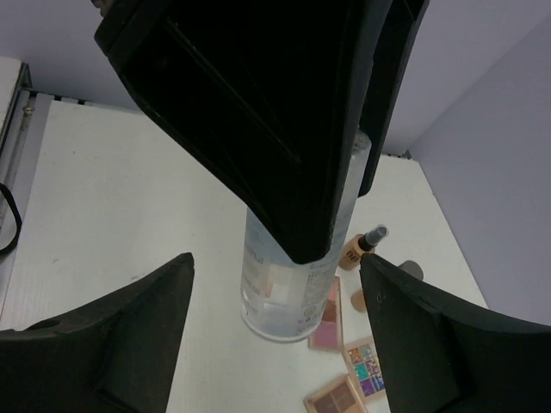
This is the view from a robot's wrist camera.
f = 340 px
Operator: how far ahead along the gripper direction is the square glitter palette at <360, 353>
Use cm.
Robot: 7.1 cm
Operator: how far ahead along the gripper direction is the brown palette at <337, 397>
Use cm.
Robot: 1.5 cm
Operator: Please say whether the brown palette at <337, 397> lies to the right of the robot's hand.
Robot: yes
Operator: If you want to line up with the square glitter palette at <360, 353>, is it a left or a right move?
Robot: right
